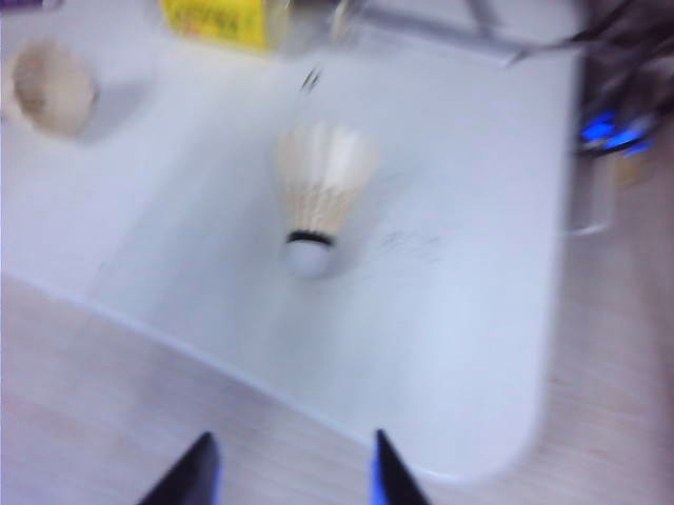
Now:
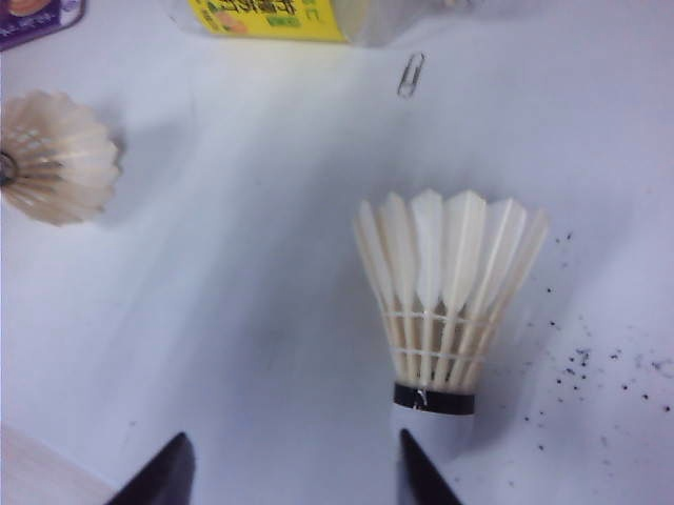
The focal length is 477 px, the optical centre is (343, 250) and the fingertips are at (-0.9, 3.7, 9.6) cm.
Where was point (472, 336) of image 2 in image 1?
[335, 203]
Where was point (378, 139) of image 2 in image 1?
[286, 114]
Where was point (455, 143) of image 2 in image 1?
[334, 121]
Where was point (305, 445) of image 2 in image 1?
[231, 273]
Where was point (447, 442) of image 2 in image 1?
[322, 260]
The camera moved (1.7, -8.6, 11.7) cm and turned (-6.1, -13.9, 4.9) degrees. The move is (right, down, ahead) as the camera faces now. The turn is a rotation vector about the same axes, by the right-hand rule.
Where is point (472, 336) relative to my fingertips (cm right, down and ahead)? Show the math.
Match in image 1: (335, 203)
Lens distortion: small
Without the rotation = (335, 203) rotated by (6.1, 13.9, -4.9) degrees = (447, 145)
Parallax in y = 145 - 336 = -191 px
Pixels from centre = 145 - 250 = -105 px
Depth = (focal length * move down - pixels from centre * move ahead) / parallax = (477 * (-8.6) - (-105) * 11.7) / (-191) = (-4102.2 - (-1228.5)) / (-191) = -2873.7 / (-191) = 15.0 cm
Right of the camera = (x - centre x) * depth / focal length = (472 - 343) * 15.0 / 477 = 4.1 cm
Down from the camera = (y - centre y) * depth / focal length = (336 - 250) * 15.0 / 477 = 2.7 cm
From the fingertips = (right, down, depth) - fingertips = (4.1, 2.7, 15.0) - (-0.9, 3.7, 9.6) = (5.0, -1.0, 5.4) cm
Between the fingers? no
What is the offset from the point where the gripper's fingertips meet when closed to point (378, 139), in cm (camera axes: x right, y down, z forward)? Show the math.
Match in image 1: (286, 114)
Lens distortion: small
Without the rotation = (286, 114) rotated by (6.1, 13.9, -4.9) degrees = (388, 58)
Parallax in y = 58 - 139 = -81 px
Pixels from centre = 58 - 250 = -192 px
Depth = (focal length * move down - pixels from centre * move ahead) / parallax = (477 * (-8.6) - (-192) * 11.7) / (-81) = (-4102.2 - (-2246.4)) / (-81) = -1855.8 / (-81) = 22.9 cm
Right of the camera = (x - centre x) * depth / focal length = (378 - 343) * 22.9 / 477 = 1.7 cm
Down from the camera = (y - centre y) * depth / focal length = (139 - 250) * 22.9 / 477 = -5.3 cm
From the fingertips = (right, down, depth) - fingertips = (1.7, -5.3, 22.9) - (-0.9, 3.7, 9.6) = (2.6, -9.0, 13.3) cm
Between the fingers? no
